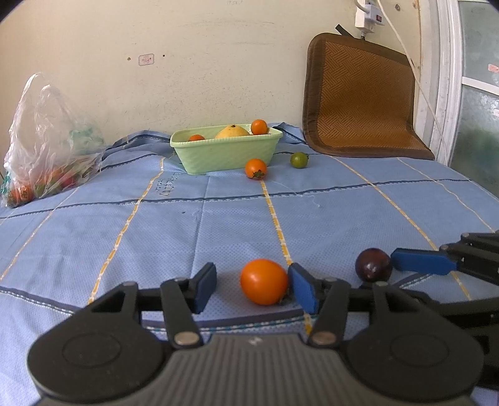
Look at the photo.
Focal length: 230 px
Question: Reading the scene right to left like a line of text, which comes first, the plum or the orange tomato near (255,168)? Return JSON.
Answer: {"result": "the plum"}

Question: To drag a cursor across this photo from the orange tomato near (255,168) to the plum, which way would you move the mouse, right or left? Return JSON.
Answer: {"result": "right"}

Question: Cropping in from just one edge, from which edge, top or bottom, would the orange tomato near (255,168) survive longer than the plum? Return JSON.
Answer: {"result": "bottom"}

Question: If this photo were rotated 180 degrees, which would then sit nearer the bottom edge, the orange tomato near (255,168) or the plum? Return JSON.
Answer: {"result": "the orange tomato"}

